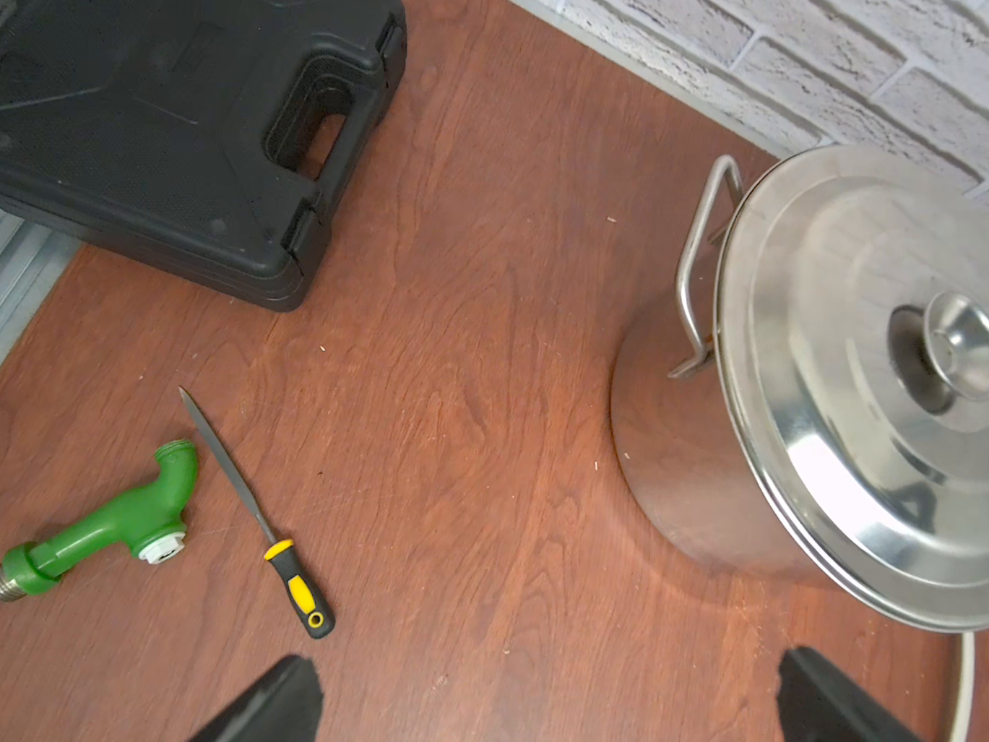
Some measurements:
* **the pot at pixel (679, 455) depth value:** 297mm
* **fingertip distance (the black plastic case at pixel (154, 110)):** 346mm
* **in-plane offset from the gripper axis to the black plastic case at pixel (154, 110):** 223mm left / 96mm up
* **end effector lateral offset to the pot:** 77mm right
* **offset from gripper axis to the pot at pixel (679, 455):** 77mm right / 80mm down
